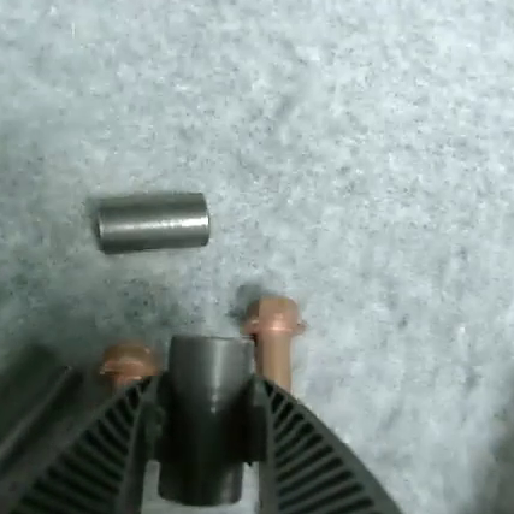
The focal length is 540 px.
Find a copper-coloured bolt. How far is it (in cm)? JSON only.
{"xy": [128, 361], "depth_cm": 15.0}
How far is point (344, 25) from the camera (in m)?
0.240
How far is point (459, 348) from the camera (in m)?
0.182
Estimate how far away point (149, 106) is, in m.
0.203
